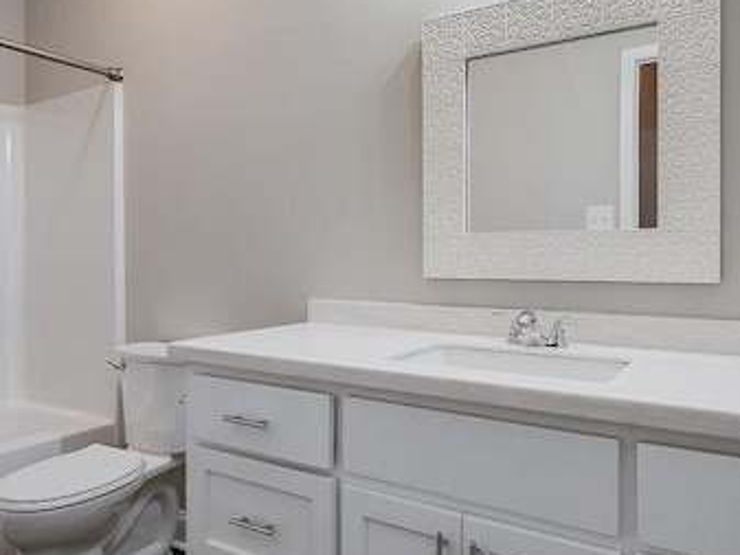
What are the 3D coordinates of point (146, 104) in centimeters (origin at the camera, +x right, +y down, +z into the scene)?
(-88, -68, 241)

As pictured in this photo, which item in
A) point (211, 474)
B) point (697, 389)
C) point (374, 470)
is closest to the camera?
point (697, 389)

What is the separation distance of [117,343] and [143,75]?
3.55 ft

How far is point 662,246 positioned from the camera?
4.52 ft

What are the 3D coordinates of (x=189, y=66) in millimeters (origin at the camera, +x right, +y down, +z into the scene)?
(-669, -783, 2272)

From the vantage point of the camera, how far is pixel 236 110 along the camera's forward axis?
2.14 meters

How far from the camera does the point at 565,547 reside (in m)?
0.97

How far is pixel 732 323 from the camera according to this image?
1306mm

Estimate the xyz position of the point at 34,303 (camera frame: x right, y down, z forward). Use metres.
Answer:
(-1.55, 0.12, 2.82)

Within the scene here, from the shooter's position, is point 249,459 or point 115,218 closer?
point 249,459

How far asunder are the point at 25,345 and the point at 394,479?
237cm

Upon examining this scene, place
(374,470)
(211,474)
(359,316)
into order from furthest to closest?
(359,316) > (211,474) > (374,470)

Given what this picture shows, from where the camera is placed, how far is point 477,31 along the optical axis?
1.60m

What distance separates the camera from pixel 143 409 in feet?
7.09

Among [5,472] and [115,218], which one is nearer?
[5,472]

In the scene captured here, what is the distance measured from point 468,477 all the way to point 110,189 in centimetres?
202

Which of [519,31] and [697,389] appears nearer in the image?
[697,389]

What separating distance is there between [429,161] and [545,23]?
443 millimetres

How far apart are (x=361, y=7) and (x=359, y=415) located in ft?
4.11

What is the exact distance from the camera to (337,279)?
6.24 feet

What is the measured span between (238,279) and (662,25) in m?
1.48

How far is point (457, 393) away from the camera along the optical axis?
105 cm

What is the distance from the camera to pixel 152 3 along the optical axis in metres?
2.39
